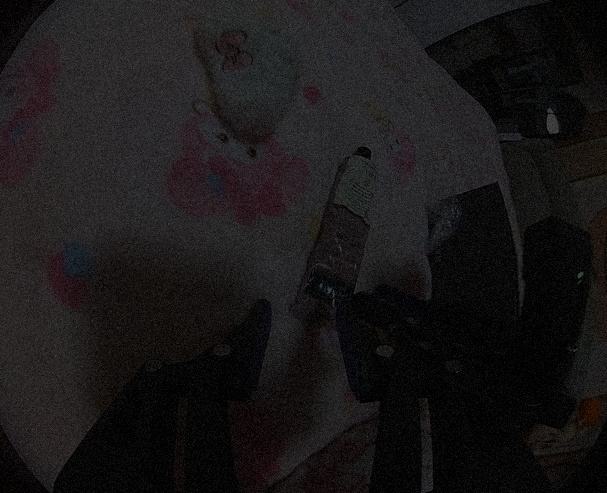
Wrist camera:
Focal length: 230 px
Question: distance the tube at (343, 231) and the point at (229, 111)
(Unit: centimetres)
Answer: around 9.6cm

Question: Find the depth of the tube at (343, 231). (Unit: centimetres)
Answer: around 14.3cm

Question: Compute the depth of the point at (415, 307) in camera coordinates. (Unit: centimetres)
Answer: around 15.0cm

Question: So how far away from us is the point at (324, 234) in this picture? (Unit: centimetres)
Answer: around 13.8cm

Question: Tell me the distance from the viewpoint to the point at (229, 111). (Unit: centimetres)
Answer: around 9.5cm

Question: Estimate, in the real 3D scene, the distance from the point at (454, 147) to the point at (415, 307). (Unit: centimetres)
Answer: around 46.6cm

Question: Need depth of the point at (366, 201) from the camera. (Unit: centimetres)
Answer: around 15.7cm

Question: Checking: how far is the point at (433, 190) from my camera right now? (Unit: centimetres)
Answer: around 26.8cm

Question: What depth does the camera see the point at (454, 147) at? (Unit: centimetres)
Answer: around 41.0cm

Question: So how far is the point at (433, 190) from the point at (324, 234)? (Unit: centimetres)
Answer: around 22.0cm

